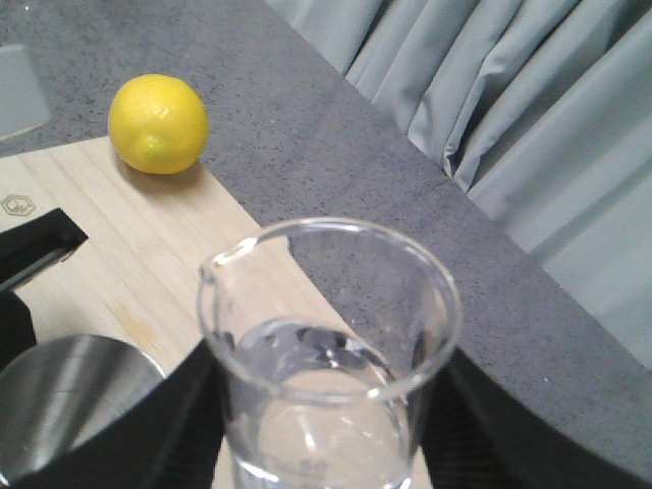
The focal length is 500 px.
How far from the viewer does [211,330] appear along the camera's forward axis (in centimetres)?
9.7

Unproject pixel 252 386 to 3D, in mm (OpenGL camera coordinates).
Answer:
(-13, -26, -84)

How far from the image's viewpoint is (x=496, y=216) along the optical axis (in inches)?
24.72

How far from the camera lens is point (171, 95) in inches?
12.99

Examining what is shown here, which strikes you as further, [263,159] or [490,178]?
[490,178]

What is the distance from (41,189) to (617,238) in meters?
0.575

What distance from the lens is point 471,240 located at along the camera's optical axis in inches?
22.30

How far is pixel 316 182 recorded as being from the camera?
493mm

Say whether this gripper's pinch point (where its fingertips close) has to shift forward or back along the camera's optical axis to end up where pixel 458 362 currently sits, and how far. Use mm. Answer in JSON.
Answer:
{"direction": "back", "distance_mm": 18}

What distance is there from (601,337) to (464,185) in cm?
23.3

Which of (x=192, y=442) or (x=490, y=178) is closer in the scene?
(x=192, y=442)

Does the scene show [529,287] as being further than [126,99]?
Yes

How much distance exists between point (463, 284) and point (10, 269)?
1.331 ft

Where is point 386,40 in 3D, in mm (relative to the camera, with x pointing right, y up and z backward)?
(71, 243, -630)

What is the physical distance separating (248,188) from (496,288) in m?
0.281

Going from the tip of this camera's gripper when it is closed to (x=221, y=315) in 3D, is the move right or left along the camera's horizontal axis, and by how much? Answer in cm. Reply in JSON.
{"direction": "left", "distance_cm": 2.2}

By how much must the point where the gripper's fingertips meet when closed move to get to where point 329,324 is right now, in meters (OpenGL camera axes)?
(-0.001, 0.005, -0.032)

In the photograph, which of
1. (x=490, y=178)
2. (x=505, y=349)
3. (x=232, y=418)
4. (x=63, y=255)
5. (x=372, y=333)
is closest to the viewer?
(x=232, y=418)

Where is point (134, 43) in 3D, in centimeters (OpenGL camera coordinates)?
(-19.1, 18.6, -49.2)

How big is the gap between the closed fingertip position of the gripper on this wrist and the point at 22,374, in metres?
0.081

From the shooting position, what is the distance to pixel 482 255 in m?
0.559

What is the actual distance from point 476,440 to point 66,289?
261 mm

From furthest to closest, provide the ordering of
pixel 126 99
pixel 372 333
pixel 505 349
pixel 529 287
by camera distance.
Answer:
pixel 529 287 → pixel 505 349 → pixel 126 99 → pixel 372 333

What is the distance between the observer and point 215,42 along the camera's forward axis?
0.572 m

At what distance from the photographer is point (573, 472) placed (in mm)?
66

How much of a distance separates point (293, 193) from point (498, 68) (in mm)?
268

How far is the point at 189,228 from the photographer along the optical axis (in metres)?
0.349
